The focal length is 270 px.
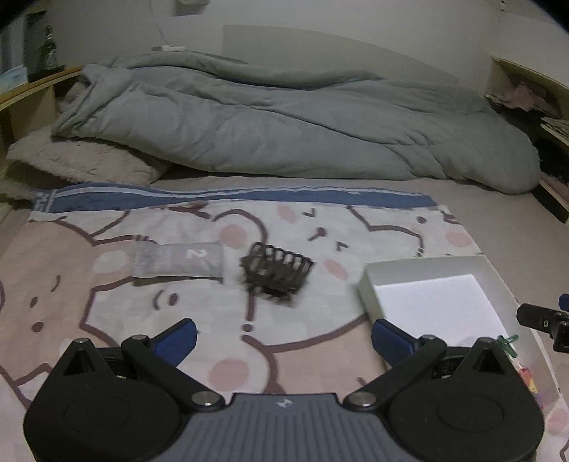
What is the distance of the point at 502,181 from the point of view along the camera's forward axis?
2.378 ft

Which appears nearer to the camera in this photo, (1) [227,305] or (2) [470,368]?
(2) [470,368]

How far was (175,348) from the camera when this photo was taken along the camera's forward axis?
11.1 cm

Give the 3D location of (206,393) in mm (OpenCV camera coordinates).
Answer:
(-21, 36, 63)

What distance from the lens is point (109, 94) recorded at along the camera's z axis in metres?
0.399

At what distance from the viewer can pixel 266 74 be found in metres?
0.703

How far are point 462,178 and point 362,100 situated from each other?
431 millimetres

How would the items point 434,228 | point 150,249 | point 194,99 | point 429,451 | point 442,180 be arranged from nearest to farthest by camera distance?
point 429,451 < point 150,249 < point 434,228 < point 194,99 < point 442,180

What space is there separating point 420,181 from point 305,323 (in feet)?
2.008

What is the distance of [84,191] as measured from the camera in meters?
0.422

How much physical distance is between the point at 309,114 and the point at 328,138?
0.085 m

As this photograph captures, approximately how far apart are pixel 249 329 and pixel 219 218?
206 millimetres

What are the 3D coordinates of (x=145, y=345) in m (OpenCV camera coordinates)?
(-0.055, 0.034, 0.092)

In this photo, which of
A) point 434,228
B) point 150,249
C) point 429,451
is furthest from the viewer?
point 434,228

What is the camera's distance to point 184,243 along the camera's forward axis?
1.339 feet

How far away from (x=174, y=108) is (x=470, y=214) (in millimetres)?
819

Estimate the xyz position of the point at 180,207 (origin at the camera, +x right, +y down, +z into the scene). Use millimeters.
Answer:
(-186, -95, 447)

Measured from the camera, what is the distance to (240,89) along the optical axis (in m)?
0.631

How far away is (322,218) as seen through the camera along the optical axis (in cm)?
46.4

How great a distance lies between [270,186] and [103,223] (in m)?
0.365

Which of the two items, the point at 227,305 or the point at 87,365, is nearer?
the point at 87,365

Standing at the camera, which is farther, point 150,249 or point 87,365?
point 150,249

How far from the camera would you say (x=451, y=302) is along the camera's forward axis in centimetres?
37.1
